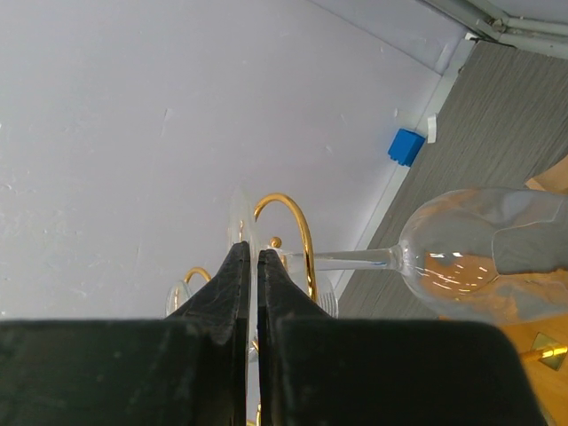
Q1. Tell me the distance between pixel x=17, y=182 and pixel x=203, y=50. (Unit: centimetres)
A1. about 21.1 cm

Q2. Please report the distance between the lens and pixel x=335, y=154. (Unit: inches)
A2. about 19.7 in

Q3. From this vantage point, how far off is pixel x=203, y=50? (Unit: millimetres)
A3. about 358 mm

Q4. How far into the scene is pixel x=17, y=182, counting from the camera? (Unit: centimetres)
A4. about 33.5 cm

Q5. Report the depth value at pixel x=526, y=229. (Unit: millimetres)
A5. about 178 mm

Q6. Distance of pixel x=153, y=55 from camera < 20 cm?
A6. no

